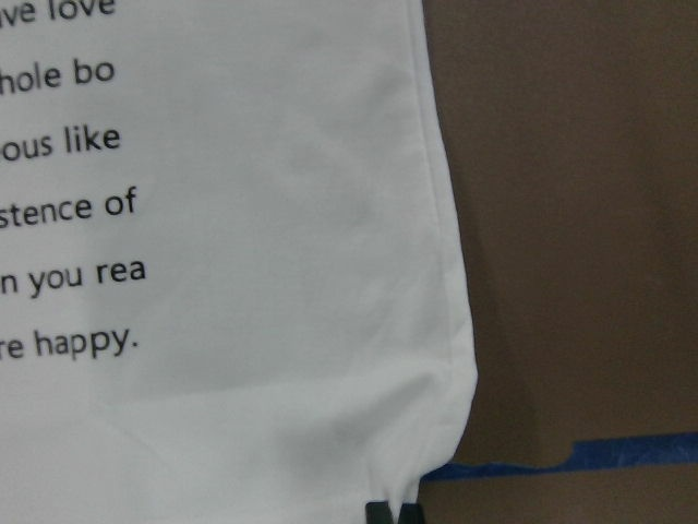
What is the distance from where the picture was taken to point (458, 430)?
0.16 metres

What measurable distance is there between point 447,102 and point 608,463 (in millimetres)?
132

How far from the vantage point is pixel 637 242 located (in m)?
0.17

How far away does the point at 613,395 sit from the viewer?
168 mm

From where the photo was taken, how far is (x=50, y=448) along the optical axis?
173 millimetres

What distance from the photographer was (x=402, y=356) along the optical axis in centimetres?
16.9

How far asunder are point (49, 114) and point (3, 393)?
3.83 inches

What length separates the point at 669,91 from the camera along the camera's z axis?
0.545ft

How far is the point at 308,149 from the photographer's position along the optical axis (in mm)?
169

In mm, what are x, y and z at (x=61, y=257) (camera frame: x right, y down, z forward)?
(-99, -1, 172)

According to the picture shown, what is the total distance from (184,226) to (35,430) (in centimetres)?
8.8

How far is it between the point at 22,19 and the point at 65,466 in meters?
0.15

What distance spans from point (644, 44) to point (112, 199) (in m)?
0.18

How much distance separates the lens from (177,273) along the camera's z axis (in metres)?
0.17

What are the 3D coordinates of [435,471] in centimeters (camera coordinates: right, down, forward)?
(2.9, 7.1, 17.1)

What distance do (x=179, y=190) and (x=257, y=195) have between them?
0.03m

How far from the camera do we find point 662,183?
0.546ft

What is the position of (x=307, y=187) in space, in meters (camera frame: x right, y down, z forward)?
(-0.015, -0.025, 0.169)
